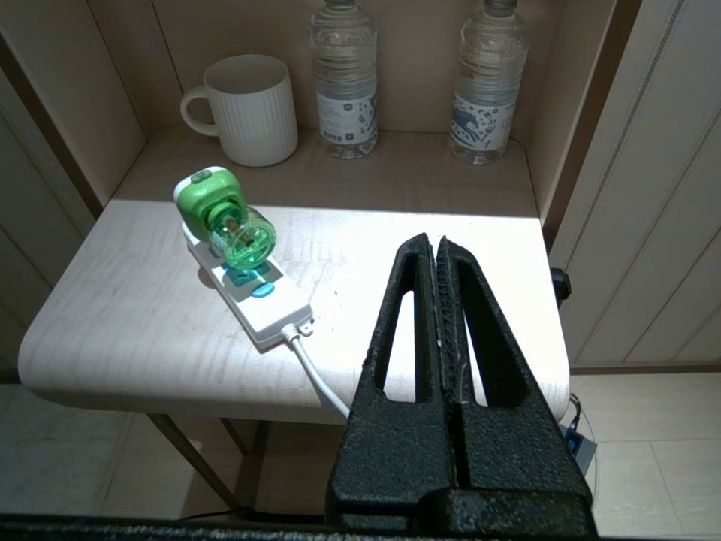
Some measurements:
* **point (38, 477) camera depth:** 112.0 centimetres
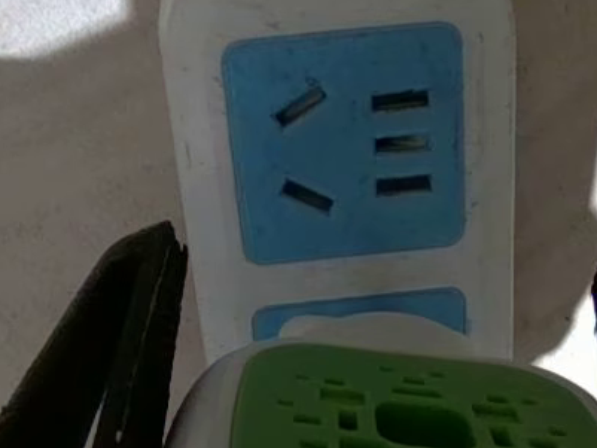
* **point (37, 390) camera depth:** 9.9 centimetres
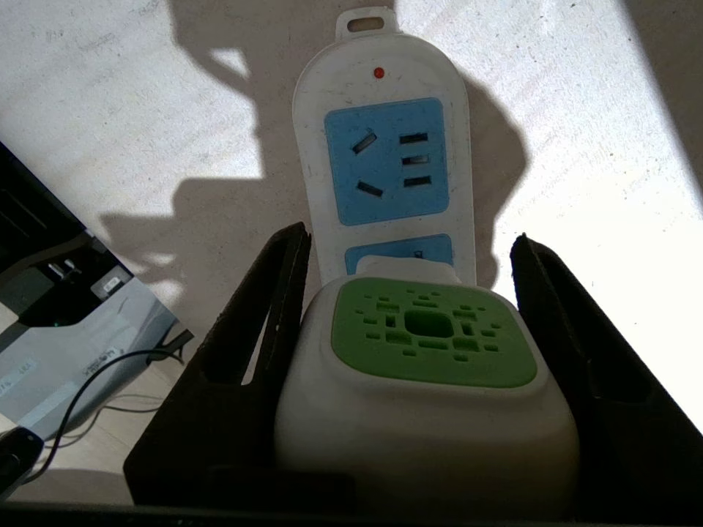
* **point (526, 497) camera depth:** 6.8 centimetres
